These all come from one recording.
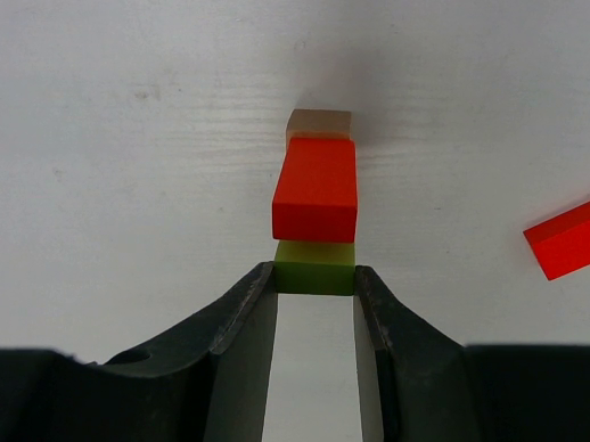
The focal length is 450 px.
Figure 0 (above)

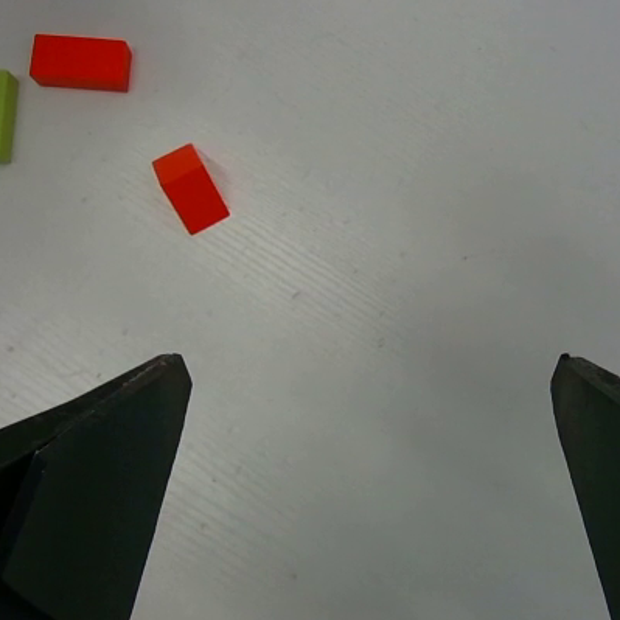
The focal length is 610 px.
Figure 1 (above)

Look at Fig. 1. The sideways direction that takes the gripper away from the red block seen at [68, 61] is right.
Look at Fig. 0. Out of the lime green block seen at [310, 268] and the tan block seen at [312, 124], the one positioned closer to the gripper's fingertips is the lime green block.
